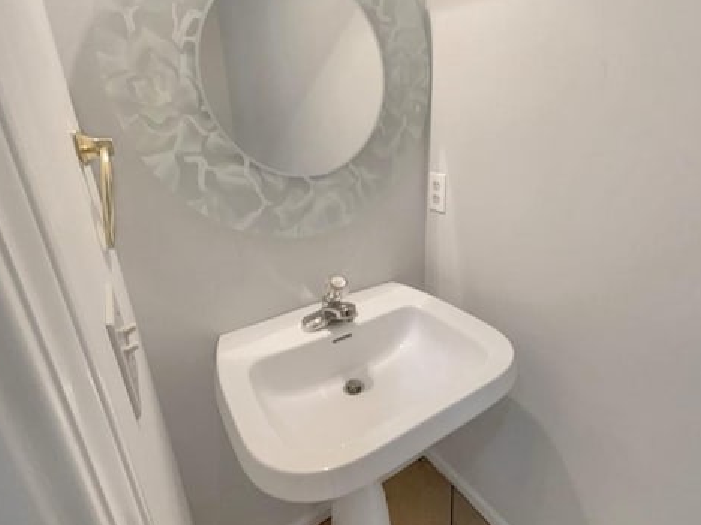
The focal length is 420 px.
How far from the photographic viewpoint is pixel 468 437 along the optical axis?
4.59 ft

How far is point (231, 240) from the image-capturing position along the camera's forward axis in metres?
0.98

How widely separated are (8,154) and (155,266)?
2.19 feet

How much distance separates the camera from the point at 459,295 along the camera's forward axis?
1.24m

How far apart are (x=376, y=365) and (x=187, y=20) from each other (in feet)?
2.91

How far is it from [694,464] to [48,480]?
101 centimetres

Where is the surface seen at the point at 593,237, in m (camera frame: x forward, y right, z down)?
(0.83, 0.51, -0.05)

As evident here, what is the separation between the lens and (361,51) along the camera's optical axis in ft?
3.29

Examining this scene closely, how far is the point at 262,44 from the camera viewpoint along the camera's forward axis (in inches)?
35.9

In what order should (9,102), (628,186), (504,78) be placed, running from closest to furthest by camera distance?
(9,102) → (628,186) → (504,78)

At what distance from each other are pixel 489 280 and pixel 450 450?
74 centimetres

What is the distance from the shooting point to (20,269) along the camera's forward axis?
0.85 feet

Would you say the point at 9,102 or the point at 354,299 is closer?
the point at 9,102

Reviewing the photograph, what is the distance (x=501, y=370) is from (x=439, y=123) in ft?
2.17

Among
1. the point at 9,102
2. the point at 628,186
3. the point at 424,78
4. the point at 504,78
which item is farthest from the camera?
the point at 424,78

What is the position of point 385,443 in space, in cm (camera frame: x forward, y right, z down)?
(71, 6, 30)

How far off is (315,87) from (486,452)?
119 cm

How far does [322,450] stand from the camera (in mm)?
710

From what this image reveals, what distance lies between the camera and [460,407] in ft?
2.59

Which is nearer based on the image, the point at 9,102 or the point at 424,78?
the point at 9,102

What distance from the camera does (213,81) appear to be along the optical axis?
0.87 m

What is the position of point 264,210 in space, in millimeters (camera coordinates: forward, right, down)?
(991, -193, -123)
